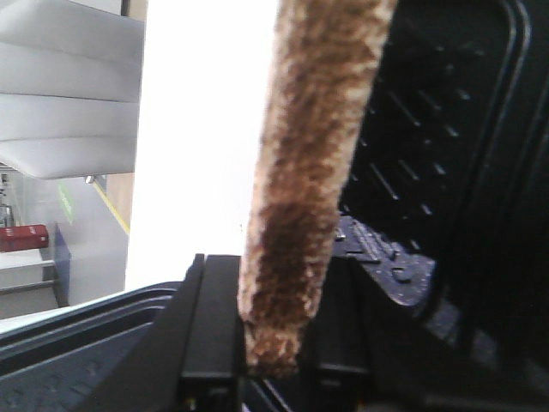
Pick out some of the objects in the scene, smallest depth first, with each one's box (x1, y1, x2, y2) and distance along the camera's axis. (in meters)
1. black plastic tray: [0, 282, 179, 411], 0.163 m
2. white cushion: [0, 0, 144, 179], 1.230 m

